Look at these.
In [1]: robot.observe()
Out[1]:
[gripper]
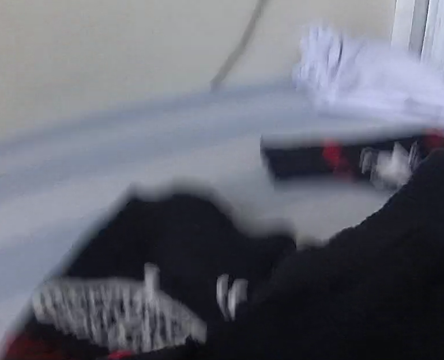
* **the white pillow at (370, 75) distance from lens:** 58.2 cm
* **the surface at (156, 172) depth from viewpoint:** 38.1 cm
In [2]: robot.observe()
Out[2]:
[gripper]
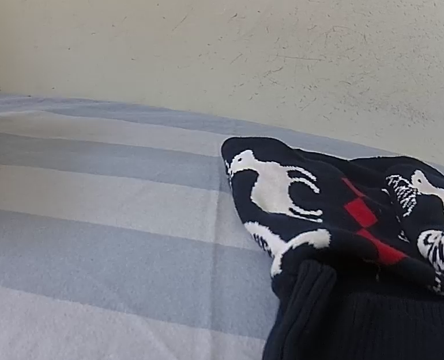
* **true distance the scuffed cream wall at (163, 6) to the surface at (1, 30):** 18.2 cm
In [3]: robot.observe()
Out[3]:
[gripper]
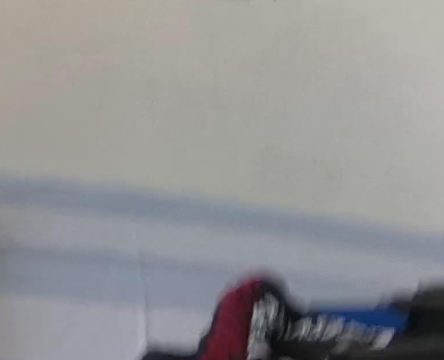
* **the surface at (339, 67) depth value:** 39.8 cm
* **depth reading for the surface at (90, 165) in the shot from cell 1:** 39.4 cm
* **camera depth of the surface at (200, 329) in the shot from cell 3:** 25.3 cm
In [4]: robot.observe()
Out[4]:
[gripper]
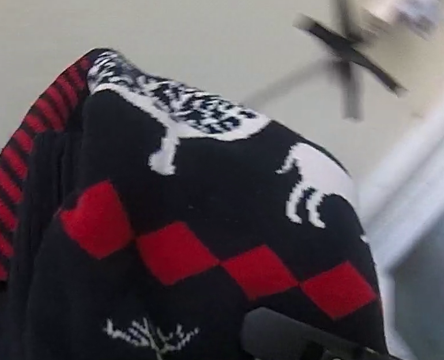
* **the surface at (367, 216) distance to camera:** 72.9 cm
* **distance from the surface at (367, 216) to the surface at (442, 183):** 15.1 cm
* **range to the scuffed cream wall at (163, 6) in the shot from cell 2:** 40.1 cm
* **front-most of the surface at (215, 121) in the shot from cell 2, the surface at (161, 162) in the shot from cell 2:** the surface at (161, 162) in the shot from cell 2
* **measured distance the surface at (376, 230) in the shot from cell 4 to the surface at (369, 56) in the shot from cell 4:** 32.3 cm
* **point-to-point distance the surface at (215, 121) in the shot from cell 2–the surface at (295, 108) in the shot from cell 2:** 8.5 cm
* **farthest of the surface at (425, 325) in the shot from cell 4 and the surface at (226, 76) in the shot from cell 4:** the surface at (425, 325) in the shot from cell 4
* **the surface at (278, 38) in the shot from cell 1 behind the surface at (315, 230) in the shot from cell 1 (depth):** 35.6 cm
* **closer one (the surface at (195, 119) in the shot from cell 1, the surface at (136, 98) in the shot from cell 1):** the surface at (195, 119) in the shot from cell 1
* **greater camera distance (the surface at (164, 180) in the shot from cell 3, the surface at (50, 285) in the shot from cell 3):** the surface at (164, 180) in the shot from cell 3
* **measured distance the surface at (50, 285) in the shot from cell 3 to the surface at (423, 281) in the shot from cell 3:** 32.1 cm
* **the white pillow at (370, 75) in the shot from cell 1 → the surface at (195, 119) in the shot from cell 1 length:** 27.3 cm
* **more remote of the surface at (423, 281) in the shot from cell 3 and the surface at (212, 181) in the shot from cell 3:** the surface at (212, 181) in the shot from cell 3
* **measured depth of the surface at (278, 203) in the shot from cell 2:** 23.1 cm
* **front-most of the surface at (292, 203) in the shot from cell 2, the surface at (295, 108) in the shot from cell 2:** the surface at (292, 203) in the shot from cell 2
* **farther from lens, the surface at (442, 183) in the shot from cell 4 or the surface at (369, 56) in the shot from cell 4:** the surface at (442, 183) in the shot from cell 4
